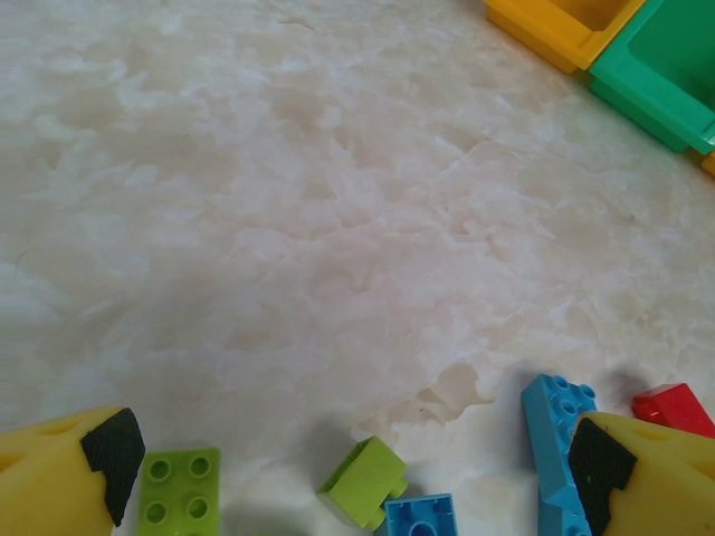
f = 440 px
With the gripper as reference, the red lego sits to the right.
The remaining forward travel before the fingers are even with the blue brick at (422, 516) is 57mm.
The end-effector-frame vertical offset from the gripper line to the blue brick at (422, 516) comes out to 110mm down.
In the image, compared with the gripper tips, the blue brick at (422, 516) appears lower.
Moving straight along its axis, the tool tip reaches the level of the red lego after 113mm.
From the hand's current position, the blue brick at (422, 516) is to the right.
